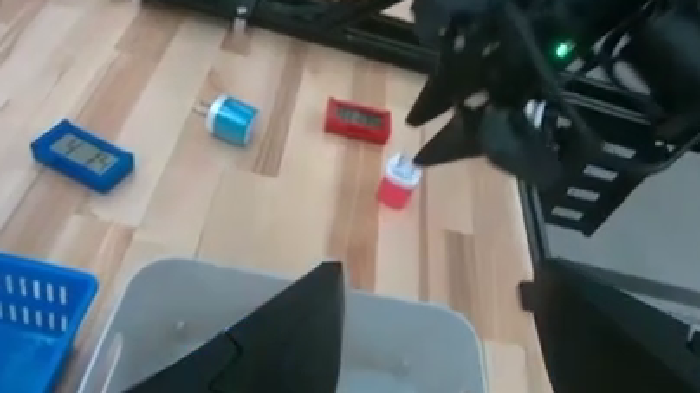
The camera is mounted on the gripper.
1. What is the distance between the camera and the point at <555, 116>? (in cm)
67.4 centimeters
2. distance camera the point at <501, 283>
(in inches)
18.3 inches
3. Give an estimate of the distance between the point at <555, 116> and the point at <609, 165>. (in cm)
10.7 centimeters
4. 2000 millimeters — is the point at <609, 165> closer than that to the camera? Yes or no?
yes
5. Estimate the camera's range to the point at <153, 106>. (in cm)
50.6 centimeters
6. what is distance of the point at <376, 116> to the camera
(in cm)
55.3 centimeters
